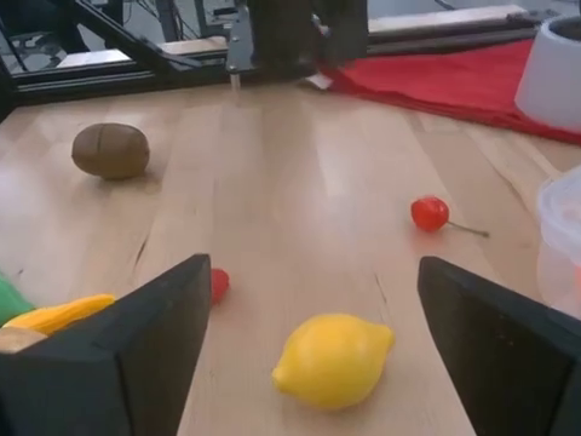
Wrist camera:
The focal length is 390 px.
For this image, determine the depth of the point at 547,414.
A: 14.0 centimeters
B: 6.4 centimeters
C: 30.5 centimeters
D: 66.4 centimeters
B
For this image, determine the depth of the lemon at 333,361.
A: 11.1 centimeters
B: 17.8 centimeters
B
For this image, determine the depth of the point at 551,27.
A: 20.1 centimeters
B: 35.7 centimeters
B
For this image, determine the depth of the point at 285,40.
A: 46.5 centimeters
B: 21.3 centimeters
A
For this image, determine the depth of the point at 29,138.
A: 43.5 centimeters
B: 69.1 centimeters
A
For this image, determine the depth of the point at 179,234.
A: 16.0 centimeters
B: 30.1 centimeters
B
Estimate the distance that separates the point at 0,90 and the point at 547,414.
A: 30.8 centimeters
B: 61.7 centimeters
B
